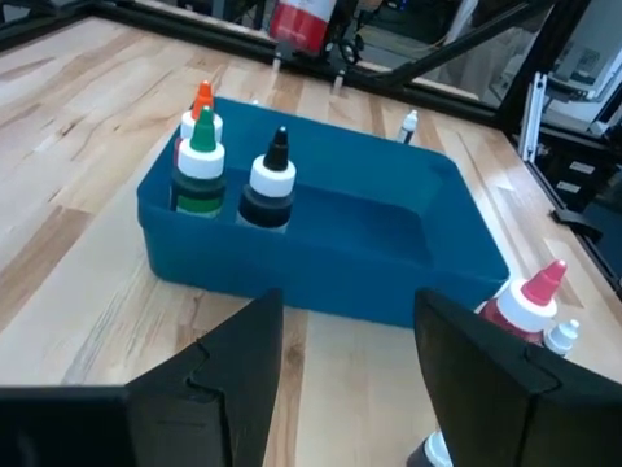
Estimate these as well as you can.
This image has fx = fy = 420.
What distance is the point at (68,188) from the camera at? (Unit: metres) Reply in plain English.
As far as I can tell, the point at (68,188) is 0.345 meters from the camera.
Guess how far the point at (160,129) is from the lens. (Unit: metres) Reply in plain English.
Seen from the camera, the point at (160,129) lies at a depth of 0.457 meters.
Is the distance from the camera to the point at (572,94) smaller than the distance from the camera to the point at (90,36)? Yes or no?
no
